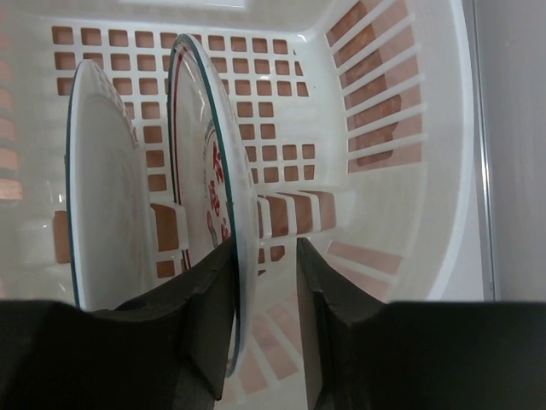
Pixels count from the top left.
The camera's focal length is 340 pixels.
1. Verify: the surface at <44, 361> has smaller depth from the camera than the dish rack at <402, 171>.
yep
2. I'd like the distance from the camera to the surface at <406, 183>. Report lengths in millimetres.
259 mm
3. Compute the depth of the surface at <308, 43> in camera coordinates. Report lengths in millimetres.
344 mm
4. Could you figure out which of the surface at <101, 133> and the surface at <37, 154> is farther away?
the surface at <37, 154>
5. Say the depth of the surface at <110, 256>. Report lengths in millimetres.
126 mm
6. how far away is the surface at <406, 183> from the surface at <110, 256>
Report lengths in millimetres.
213 mm
7. I'd like the distance from the camera to the surface at <525, 149>. Report lengths in millimetres.
443 mm
8. How far would I have to move to get from the dish rack at <402, 171> to the surface at <308, 43> in a straight line? Report lengths in millimetres.
174 mm
